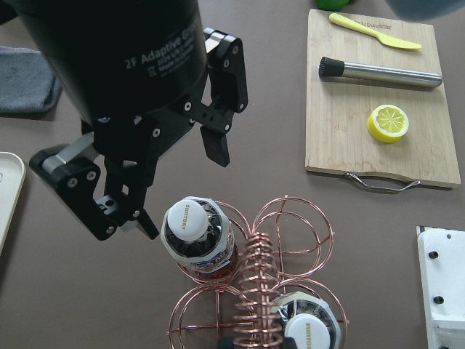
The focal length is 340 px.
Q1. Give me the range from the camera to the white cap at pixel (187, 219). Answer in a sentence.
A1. Relative to the camera, the white cap at pixel (187, 219) sits at a depth of 30.0 cm.

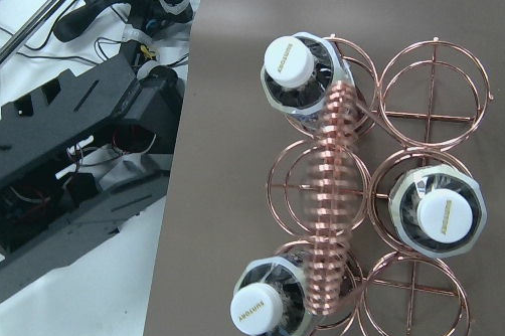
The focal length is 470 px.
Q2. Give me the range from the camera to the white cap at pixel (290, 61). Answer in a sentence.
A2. Relative to the camera, the white cap at pixel (290, 61) sits at a depth of 30.2 cm.

